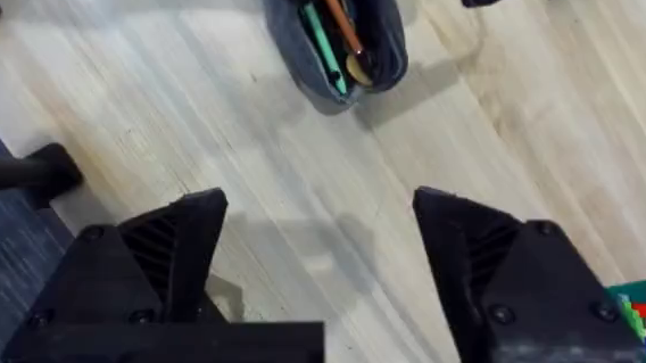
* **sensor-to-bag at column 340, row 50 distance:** 432 millimeters
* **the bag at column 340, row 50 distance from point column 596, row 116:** 352 millimeters
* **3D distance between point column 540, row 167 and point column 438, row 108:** 154 millimeters
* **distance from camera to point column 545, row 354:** 104 millimeters
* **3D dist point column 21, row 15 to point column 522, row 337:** 492 millimeters
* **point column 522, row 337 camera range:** 108 millimeters
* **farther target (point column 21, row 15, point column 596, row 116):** point column 596, row 116
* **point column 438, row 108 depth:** 489 millimeters
